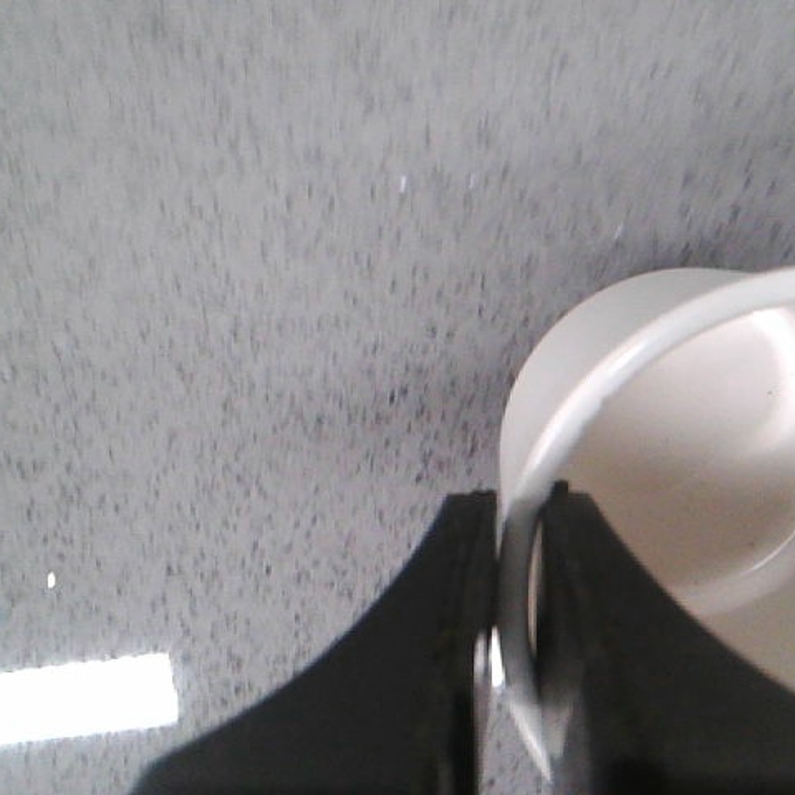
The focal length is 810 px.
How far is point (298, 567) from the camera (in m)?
0.28
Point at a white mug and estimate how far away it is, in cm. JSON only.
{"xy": [780, 496], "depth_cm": 20.0}
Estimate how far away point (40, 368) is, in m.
0.30
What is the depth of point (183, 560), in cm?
28.9
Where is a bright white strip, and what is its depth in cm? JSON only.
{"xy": [77, 699], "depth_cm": 29.3}
